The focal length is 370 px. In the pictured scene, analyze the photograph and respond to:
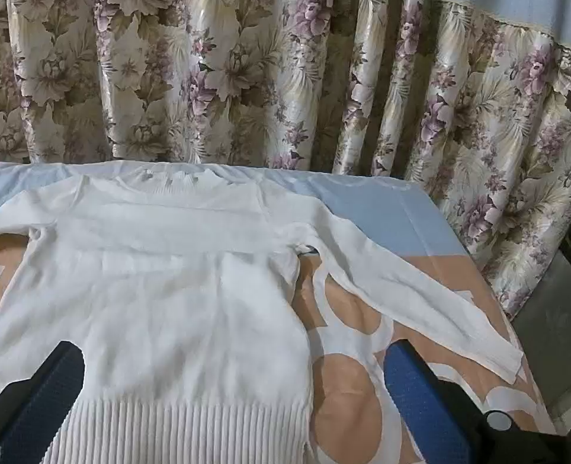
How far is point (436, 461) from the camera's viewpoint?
74mm

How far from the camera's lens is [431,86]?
74.3 cm

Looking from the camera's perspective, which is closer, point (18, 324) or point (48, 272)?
point (18, 324)

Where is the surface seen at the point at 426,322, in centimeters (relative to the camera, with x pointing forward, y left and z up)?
(42.9, -18.0, -11.1)

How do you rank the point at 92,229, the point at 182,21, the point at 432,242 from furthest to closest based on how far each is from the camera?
the point at 182,21
the point at 432,242
the point at 92,229

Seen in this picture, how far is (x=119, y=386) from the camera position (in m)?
0.294

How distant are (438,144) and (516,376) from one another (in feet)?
1.871

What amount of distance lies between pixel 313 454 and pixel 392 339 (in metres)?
0.173

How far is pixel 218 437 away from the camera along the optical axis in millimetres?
282

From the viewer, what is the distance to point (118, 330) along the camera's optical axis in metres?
0.351

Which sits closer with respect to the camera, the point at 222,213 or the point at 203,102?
the point at 222,213

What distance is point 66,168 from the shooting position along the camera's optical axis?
1.997ft

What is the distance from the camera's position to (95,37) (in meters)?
0.649

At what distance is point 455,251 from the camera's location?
561mm

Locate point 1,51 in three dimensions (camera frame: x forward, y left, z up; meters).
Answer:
(0.630, 0.693, 0.474)

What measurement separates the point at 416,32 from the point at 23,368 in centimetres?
87.4

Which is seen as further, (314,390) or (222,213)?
(222,213)

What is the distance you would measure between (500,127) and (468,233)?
0.911 ft

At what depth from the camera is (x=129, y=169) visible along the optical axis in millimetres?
627

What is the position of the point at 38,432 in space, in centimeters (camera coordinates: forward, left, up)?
(6.7, 6.1, -5.2)

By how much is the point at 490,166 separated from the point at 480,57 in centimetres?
26.2

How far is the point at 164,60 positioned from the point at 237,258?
0.586m

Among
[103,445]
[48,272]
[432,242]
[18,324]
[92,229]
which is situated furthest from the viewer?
[432,242]
